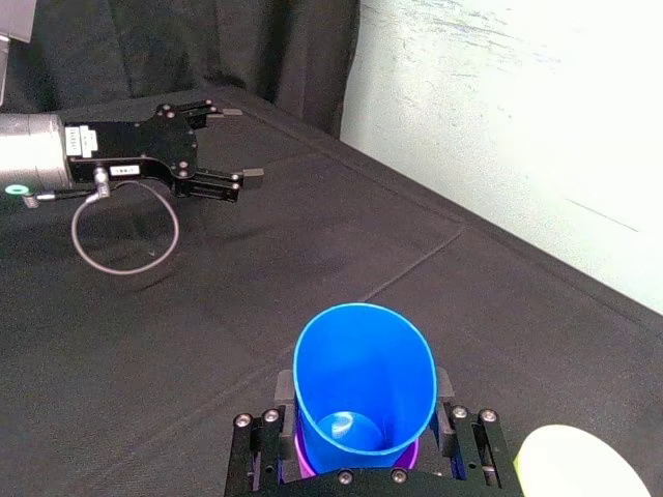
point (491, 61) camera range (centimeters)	70.0
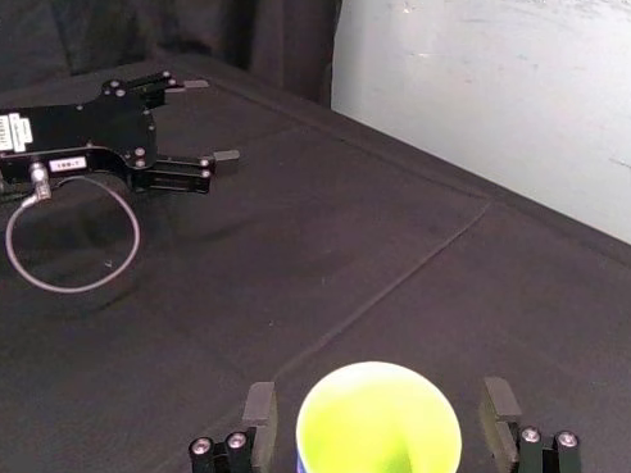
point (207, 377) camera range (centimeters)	33.9
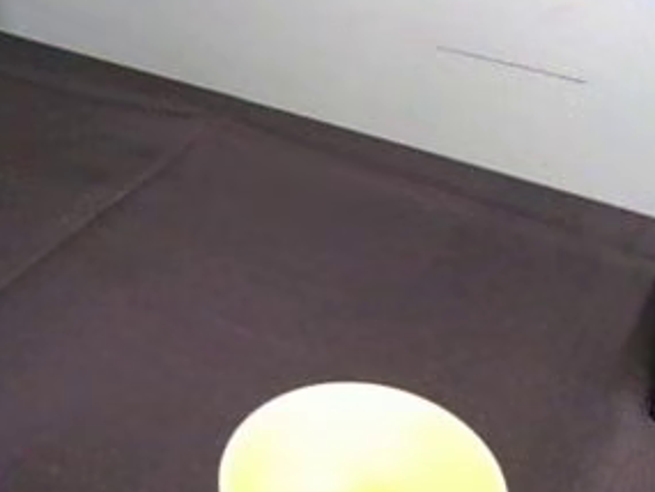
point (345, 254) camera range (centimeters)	41.9
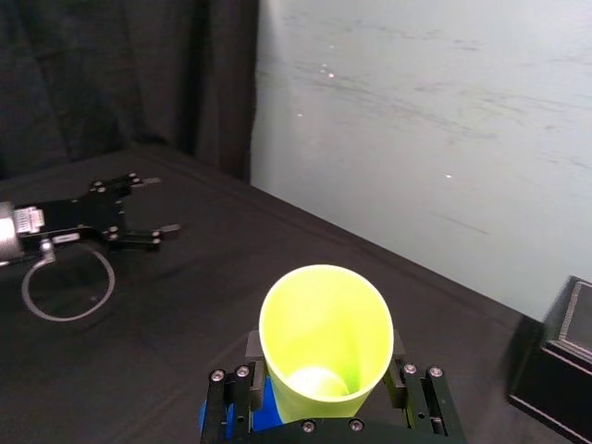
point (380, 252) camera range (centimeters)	57.0
